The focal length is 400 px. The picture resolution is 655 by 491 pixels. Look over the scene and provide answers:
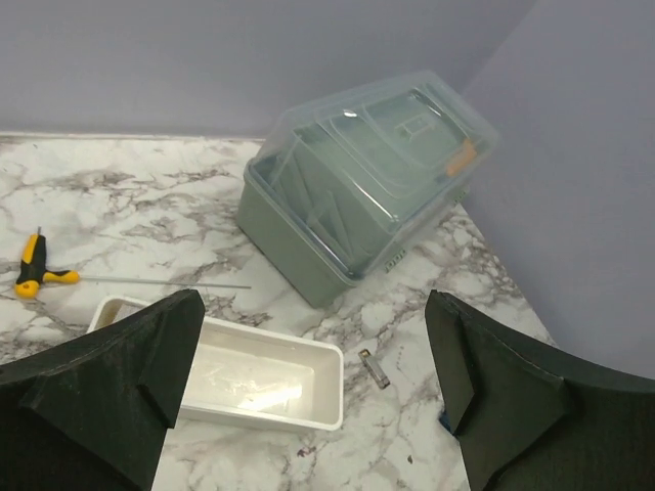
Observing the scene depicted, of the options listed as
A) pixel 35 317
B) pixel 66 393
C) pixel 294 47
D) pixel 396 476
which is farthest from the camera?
pixel 294 47

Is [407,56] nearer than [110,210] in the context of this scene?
No

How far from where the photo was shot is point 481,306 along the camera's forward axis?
752mm

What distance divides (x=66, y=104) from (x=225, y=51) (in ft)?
0.733

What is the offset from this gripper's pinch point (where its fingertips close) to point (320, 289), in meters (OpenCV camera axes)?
(-0.007, 0.034, 0.385)

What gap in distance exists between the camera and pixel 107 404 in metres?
0.089

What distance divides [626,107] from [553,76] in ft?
0.473

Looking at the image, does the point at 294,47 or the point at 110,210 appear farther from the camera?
the point at 294,47

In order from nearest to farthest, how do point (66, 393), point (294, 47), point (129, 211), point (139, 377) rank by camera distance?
point (66, 393)
point (139, 377)
point (129, 211)
point (294, 47)

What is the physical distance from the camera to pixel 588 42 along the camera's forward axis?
2.291ft

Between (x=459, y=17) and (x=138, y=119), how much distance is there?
57.1 cm

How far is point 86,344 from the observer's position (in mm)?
93

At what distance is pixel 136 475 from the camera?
0.102 metres

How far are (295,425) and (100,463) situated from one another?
35.6 cm

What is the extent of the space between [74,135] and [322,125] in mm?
360

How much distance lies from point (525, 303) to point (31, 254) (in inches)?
32.72

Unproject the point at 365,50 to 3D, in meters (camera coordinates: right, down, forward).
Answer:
(0.059, -0.340, 0.679)

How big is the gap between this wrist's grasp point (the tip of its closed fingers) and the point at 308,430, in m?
0.349

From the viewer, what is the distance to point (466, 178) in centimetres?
59.0

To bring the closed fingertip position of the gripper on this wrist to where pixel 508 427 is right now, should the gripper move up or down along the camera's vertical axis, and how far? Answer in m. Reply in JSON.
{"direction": "down", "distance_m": 0.019}

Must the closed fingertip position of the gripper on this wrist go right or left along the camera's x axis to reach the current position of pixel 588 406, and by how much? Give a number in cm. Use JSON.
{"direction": "right", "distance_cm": 4.5}

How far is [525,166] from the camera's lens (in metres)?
0.824

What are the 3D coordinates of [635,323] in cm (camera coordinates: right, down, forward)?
(54.5, 13.2, 71.1)

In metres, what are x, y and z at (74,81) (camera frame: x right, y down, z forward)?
(-0.326, -0.215, 0.503)

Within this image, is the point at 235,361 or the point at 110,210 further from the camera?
the point at 110,210

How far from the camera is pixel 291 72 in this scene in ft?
2.134

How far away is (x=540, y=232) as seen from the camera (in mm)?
819
